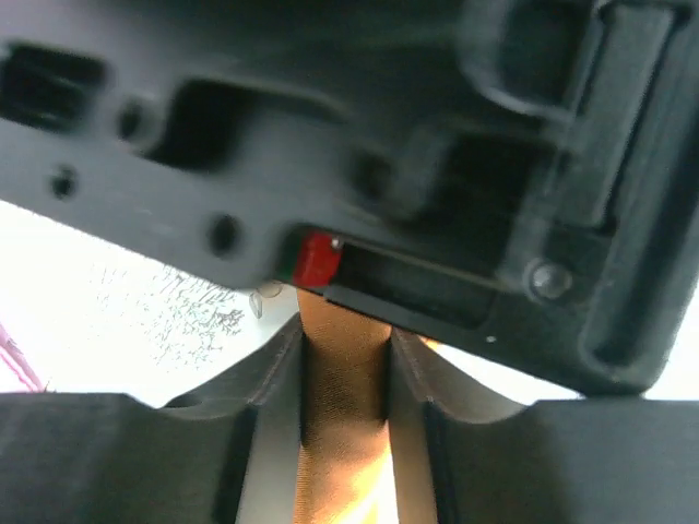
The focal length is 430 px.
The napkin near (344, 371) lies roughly 1.2 inches from the fingertips.
